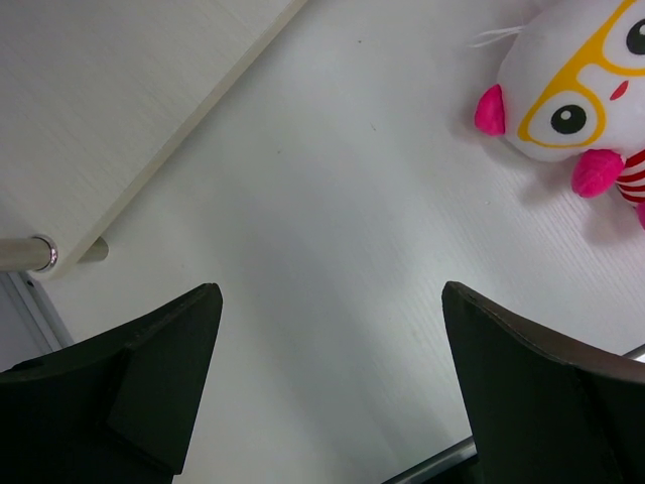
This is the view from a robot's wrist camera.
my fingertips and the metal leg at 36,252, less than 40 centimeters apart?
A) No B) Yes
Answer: B
